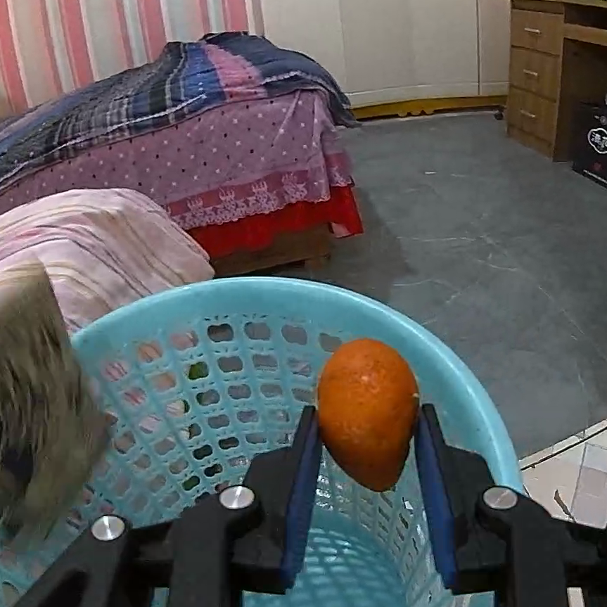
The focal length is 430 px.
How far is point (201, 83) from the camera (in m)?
0.83
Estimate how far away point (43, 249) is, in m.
0.32
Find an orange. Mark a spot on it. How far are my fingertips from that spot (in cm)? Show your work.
Where the fingertips would meet: pixel (369, 422), depth ≈ 12.9 cm
Orange: pixel (366, 386), depth ≈ 11.1 cm
Forward = object depth − fingertip depth = 11.1 − 12.9 = -1.8 cm
Right of the fingertips ≈ -0.1 cm
Down from the fingertips ≈ -1.5 cm
Straight-line distance = √(forward² + right² + down²) = √((-1.8)² + (-0.1)² + (-1.5)²) = 2.3 cm
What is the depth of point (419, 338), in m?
0.19
